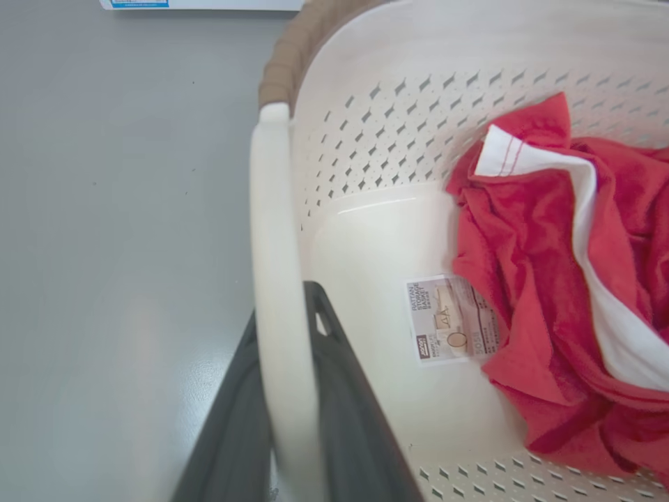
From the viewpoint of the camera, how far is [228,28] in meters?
0.259

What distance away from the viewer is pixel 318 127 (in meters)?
0.163

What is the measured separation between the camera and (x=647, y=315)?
0.185 m

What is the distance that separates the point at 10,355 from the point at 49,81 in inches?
7.51

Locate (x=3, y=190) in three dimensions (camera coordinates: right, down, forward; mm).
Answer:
(-223, -42, 208)

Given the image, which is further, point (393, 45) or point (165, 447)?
point (165, 447)

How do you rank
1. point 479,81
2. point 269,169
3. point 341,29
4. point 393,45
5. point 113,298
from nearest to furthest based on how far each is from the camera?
point 269,169 < point 341,29 < point 393,45 < point 479,81 < point 113,298

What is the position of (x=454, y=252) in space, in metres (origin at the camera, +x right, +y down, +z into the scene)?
(0.082, 0.001, 0.249)

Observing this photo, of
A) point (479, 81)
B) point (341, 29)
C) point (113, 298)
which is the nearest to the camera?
point (341, 29)

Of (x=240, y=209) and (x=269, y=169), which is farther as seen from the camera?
(x=240, y=209)

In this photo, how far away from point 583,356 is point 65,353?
30.4cm

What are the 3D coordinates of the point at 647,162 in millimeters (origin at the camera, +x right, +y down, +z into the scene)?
(176, -50, 207)

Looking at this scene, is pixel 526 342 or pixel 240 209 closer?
pixel 526 342

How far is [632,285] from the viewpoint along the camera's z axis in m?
0.182

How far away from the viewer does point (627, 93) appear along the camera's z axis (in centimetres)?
19.2

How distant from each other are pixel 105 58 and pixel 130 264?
15.3 cm

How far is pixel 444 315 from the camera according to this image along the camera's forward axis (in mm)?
241

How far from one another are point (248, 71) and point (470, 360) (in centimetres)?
25.7

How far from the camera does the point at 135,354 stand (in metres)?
0.206

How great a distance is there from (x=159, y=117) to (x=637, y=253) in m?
0.306

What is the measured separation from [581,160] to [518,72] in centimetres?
5.7

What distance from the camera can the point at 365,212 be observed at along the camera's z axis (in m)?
0.247

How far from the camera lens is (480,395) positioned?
23.0cm
